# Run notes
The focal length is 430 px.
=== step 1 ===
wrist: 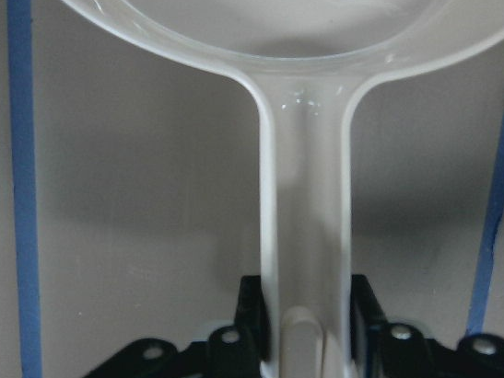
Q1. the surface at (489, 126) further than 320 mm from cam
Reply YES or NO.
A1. NO

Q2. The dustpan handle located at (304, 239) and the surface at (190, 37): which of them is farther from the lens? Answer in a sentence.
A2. The surface at (190, 37) is the more distant one.

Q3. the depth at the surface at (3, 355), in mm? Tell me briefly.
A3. Close to 221 mm.

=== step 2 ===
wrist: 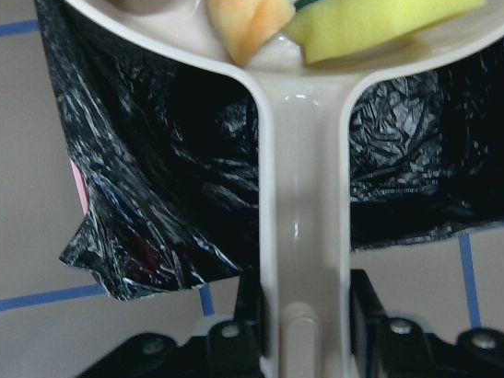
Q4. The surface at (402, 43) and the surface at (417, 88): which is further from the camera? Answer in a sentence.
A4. That's the surface at (417, 88).

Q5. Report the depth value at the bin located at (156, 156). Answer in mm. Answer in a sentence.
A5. The bin located at (156, 156) sits about 292 mm away.

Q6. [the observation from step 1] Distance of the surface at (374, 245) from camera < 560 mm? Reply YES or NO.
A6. YES

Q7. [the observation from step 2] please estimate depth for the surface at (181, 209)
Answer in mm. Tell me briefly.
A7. About 292 mm.

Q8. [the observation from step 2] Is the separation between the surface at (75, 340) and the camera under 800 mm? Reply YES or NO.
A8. YES

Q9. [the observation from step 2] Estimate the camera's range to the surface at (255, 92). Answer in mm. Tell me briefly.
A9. Looks like 151 mm.

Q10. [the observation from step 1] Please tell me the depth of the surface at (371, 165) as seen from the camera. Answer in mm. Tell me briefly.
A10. Estimated at 216 mm.

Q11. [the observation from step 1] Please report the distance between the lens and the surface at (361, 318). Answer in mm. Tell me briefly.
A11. Roughly 126 mm from the viewpoint.

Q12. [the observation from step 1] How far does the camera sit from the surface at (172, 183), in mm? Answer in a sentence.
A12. It's 211 mm away.

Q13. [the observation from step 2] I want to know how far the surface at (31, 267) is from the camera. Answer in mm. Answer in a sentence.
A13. It's roughly 392 mm from the lens.

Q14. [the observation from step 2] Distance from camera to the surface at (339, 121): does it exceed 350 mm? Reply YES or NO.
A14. NO

